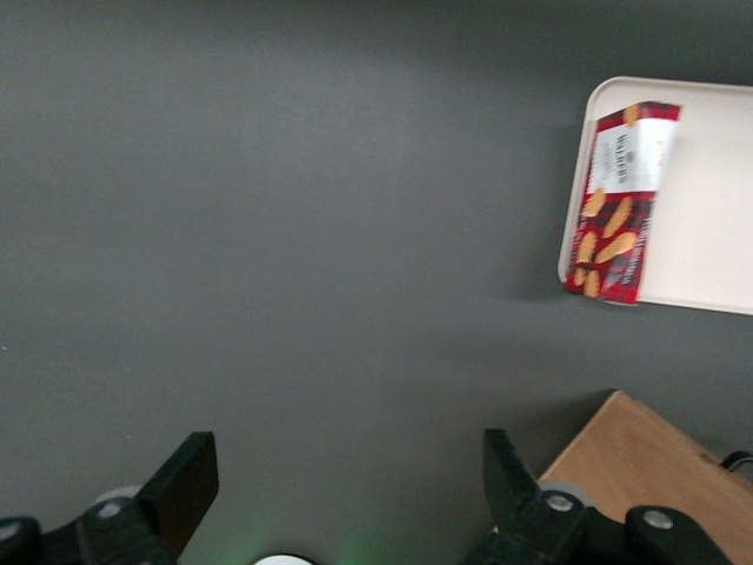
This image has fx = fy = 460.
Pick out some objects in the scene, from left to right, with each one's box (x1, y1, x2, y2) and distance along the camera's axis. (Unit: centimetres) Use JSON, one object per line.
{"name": "white plastic tray", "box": [559, 77, 753, 314], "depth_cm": 56.8}
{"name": "red snack packet", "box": [565, 101, 680, 305], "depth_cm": 47.5}

